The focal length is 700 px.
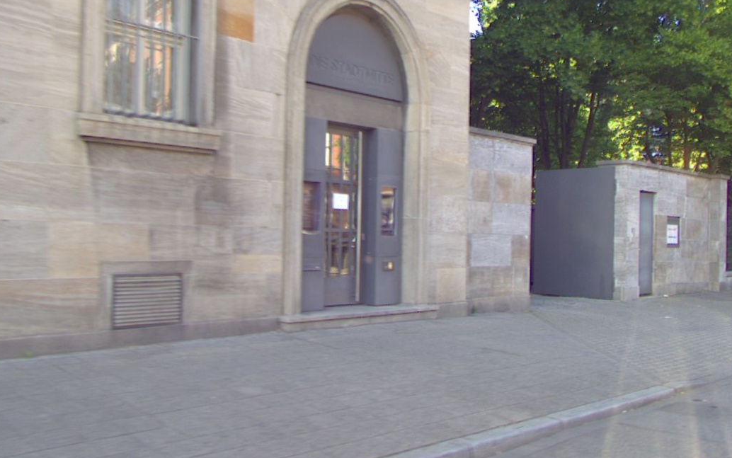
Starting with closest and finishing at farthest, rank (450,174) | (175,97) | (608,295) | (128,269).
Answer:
(128,269)
(175,97)
(450,174)
(608,295)

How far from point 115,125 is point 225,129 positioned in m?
1.45

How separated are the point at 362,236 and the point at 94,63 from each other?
4818 mm

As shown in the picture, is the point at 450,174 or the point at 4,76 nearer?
the point at 4,76

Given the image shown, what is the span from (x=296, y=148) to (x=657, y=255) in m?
12.2

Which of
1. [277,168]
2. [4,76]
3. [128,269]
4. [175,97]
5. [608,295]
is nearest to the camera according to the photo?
[4,76]

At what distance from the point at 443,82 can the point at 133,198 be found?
18.5 feet

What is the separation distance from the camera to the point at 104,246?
7124mm

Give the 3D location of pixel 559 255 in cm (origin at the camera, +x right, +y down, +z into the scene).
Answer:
(470, 62, 1777)

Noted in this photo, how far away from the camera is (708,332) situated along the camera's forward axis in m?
11.4

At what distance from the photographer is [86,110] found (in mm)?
6860

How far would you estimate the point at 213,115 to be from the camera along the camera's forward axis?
805 cm

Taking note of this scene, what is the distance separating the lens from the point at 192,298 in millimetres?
7914

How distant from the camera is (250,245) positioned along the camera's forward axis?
8480 millimetres

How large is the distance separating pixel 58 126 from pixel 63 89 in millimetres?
361

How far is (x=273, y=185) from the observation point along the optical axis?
28.7 ft

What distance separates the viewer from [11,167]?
6448 mm

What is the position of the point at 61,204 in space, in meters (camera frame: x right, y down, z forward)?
(-3.05, -0.23, 6.79)

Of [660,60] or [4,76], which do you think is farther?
[660,60]

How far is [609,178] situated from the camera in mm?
16951

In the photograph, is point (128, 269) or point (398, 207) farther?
point (398, 207)

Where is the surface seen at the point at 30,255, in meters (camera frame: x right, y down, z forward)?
(-3.27, 0.25, 6.56)

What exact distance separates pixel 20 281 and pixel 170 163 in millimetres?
2035
